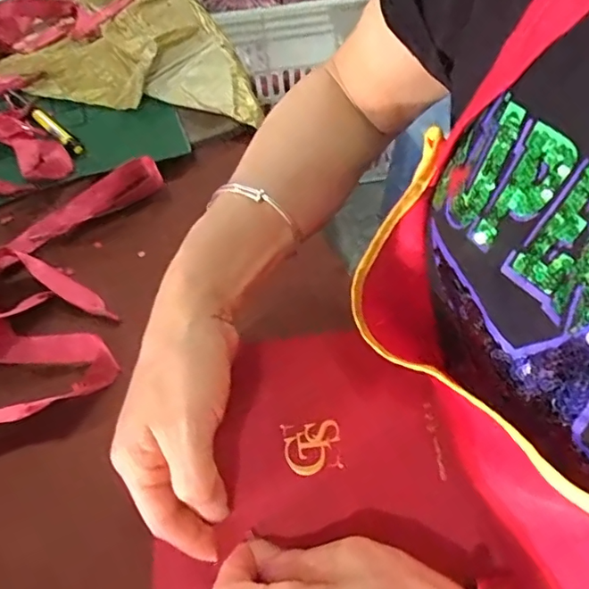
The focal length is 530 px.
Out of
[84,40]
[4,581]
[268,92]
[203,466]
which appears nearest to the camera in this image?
[203,466]

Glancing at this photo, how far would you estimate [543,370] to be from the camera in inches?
6.89

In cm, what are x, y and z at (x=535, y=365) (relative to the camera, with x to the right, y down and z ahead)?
(8.2, 2.4, 17.8)

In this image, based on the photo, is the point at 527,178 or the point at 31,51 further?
the point at 31,51

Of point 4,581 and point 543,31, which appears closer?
point 543,31

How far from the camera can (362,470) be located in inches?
10.64

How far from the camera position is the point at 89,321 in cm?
39.6

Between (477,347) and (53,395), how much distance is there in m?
0.295

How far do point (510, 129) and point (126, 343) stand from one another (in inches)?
12.05

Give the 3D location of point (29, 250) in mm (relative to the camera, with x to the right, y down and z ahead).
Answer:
(-212, -35, 427)

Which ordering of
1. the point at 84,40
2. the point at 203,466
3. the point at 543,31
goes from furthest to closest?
the point at 84,40 → the point at 203,466 → the point at 543,31

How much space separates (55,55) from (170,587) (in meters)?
0.531

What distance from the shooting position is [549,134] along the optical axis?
16.8 cm

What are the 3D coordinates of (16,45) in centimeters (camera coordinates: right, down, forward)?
(-30.4, -27.3, 58.5)

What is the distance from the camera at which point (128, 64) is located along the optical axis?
0.530 metres

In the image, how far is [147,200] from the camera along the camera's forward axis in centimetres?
46.6

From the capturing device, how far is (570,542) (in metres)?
0.173

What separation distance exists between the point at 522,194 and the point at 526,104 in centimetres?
2.9

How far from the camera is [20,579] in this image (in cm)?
31.1

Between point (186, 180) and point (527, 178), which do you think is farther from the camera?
point (186, 180)

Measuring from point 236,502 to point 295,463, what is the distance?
0.112 ft

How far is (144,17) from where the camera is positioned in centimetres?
60.2

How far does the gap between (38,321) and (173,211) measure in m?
0.144
